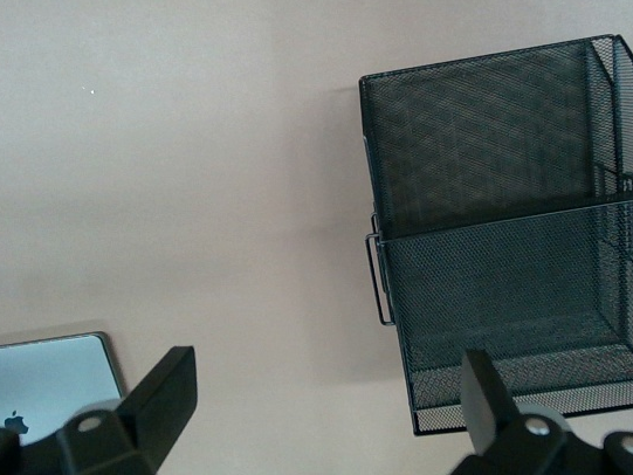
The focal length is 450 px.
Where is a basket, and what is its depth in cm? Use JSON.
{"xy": [522, 241], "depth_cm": 53.2}
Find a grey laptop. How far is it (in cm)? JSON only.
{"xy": [41, 381], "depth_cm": 58.6}
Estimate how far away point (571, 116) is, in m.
0.499
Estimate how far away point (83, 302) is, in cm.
56.8
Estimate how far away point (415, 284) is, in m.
0.549
